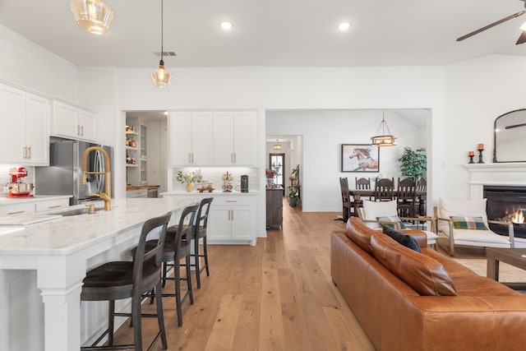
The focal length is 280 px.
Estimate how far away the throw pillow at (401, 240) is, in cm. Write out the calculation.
Edges: (382, 230), (420, 247)
Real size ≈ 31.6 cm
Size in pixels = √((420 - 382)² + (247 - 230)²) = 42 px
Distance = focal length · real size / size in pixels = 280 · 31.6 / 42 = 210.7 cm
